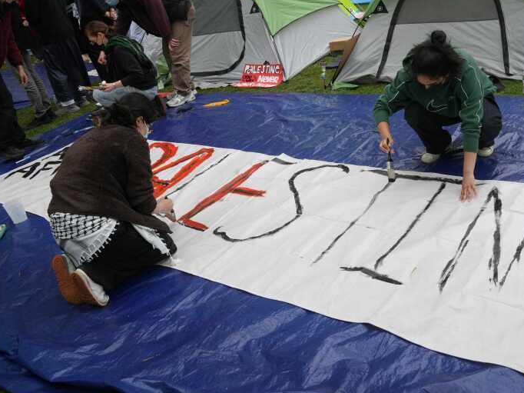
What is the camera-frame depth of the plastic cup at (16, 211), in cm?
388.3
